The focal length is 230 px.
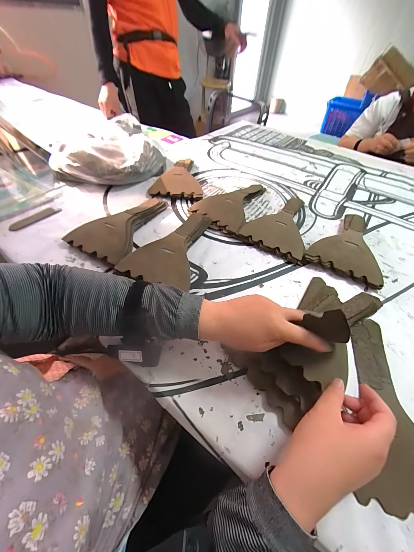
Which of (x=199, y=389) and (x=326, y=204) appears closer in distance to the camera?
(x=199, y=389)

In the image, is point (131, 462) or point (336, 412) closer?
point (336, 412)

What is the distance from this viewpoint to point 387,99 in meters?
1.169

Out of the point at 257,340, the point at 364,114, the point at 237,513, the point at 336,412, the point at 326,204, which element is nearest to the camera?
the point at 237,513

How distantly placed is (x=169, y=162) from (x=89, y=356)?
699 millimetres

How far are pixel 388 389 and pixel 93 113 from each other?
5.646 feet

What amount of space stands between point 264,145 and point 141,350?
1096 millimetres

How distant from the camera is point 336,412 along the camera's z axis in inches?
9.16

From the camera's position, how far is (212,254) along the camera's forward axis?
1.681ft

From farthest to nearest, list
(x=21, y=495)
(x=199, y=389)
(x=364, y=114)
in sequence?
1. (x=364, y=114)
2. (x=199, y=389)
3. (x=21, y=495)

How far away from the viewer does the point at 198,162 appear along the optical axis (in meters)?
0.897

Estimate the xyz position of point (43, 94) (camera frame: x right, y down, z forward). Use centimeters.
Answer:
(-109.7, -121.8, 151.1)

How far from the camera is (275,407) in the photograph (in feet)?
0.998

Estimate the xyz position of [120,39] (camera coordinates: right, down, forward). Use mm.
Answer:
(-457, -1249, 1187)

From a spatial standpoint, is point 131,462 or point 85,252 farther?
point 85,252

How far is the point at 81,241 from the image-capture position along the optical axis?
18.99 inches

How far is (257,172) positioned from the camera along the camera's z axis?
0.823m

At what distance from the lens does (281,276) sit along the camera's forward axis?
481 mm

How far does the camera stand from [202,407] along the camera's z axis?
12.06 inches

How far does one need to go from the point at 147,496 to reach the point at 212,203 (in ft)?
1.986

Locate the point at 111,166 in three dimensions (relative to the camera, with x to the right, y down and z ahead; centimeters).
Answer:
(-27.3, -31.2, 64.2)

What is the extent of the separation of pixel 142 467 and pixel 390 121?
1.768 metres

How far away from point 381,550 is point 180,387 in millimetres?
266
